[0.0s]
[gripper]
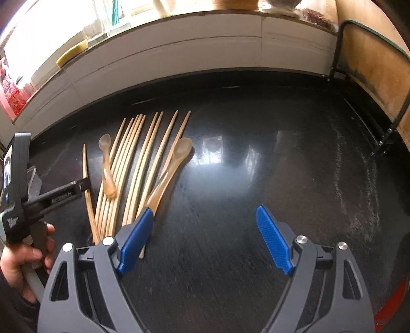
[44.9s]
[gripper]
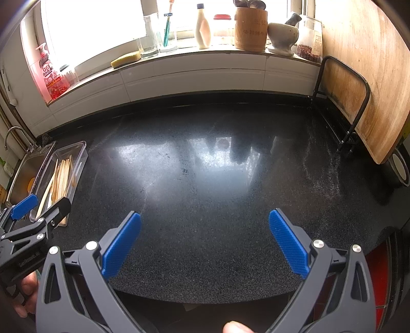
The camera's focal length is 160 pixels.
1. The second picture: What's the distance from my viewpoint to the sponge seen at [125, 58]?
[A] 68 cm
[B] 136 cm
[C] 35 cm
[C]
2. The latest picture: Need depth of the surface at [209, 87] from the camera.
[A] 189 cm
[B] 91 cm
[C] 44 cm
[C]
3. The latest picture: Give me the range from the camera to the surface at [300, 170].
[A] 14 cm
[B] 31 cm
[B]
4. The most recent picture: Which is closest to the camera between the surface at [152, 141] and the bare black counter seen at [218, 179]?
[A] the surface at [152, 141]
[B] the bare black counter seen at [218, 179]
[B]
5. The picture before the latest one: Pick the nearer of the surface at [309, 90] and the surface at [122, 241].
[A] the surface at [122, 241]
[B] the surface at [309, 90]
[A]
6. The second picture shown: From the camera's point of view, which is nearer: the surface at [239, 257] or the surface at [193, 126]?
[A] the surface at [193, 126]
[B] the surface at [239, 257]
[B]
